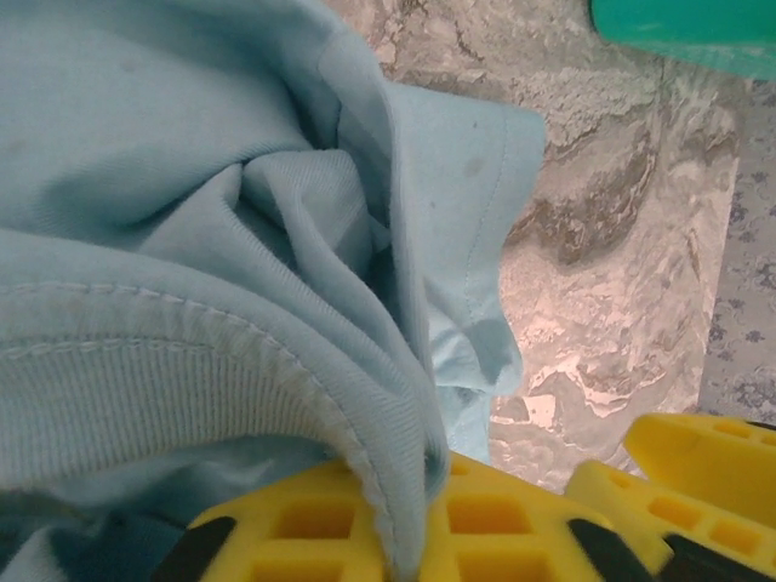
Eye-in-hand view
Q: Is advancing the gripper 2.5 centimeters too little to take its fingertips up to the cloth at (171, 157)?
Options: No | Yes
A: Yes
Q: What's the sideways direction that gets the gripper clear of the cloth at (171, 157)?
Options: right | left
A: right
Q: Moving the cloth at (171, 157) horizontally to reach the teal basket at (729, 35): right or left?
Options: right | left
A: right
Q: Is the teal basket at (729, 35) positioned nearer to the camera than the cloth at (171, 157), or farther away from it? Answer with closer or farther.
Options: farther | closer
A: farther
Q: Can you tell me whether the gripper should move up or down in the image to get closer to the teal basket at (729, 35)?
Options: down | up
A: up
